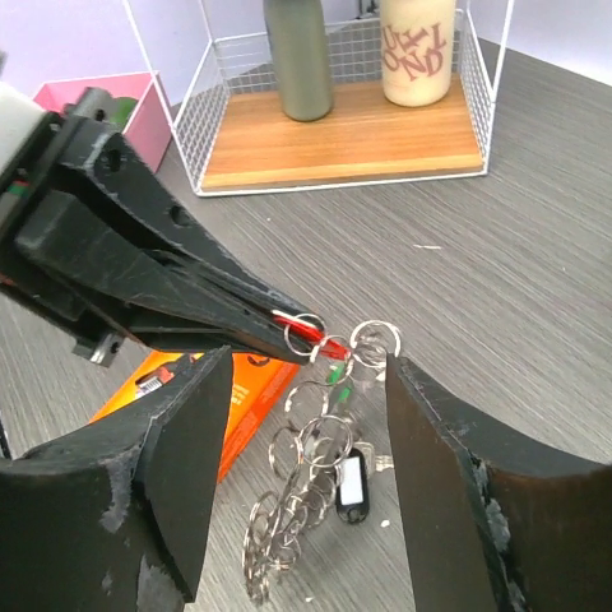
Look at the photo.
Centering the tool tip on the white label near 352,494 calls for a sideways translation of 0.026 meters right.
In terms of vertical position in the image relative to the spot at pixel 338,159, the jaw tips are further down.
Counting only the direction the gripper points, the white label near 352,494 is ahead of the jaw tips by 0.027 meters.
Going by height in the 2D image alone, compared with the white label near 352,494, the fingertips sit higher.
